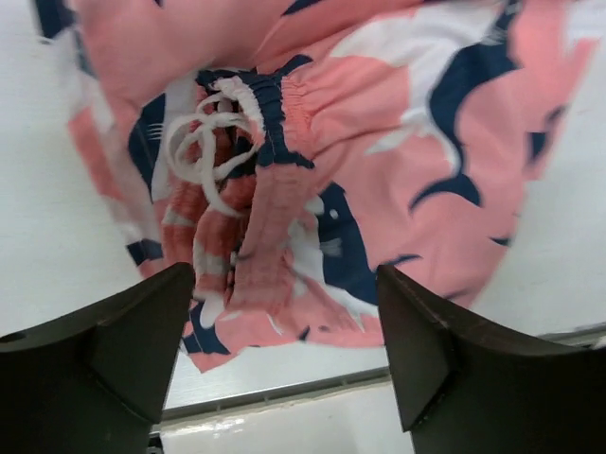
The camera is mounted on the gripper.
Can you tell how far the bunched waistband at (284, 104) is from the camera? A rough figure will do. Approximately 16 centimetres.
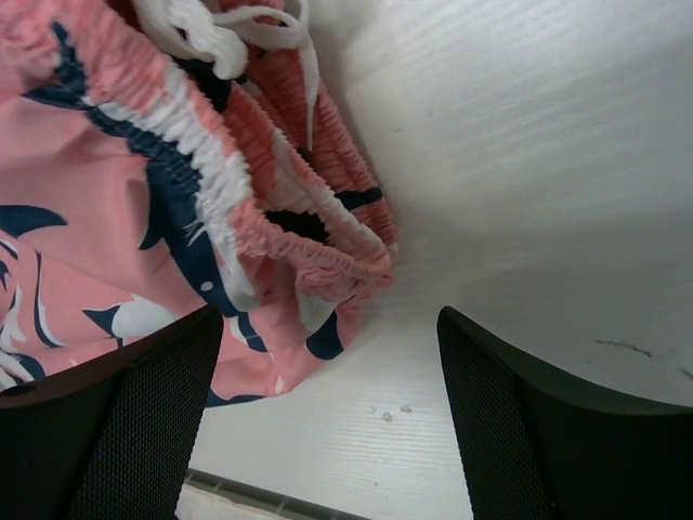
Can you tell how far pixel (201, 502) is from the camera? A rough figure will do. Approximately 44 centimetres.
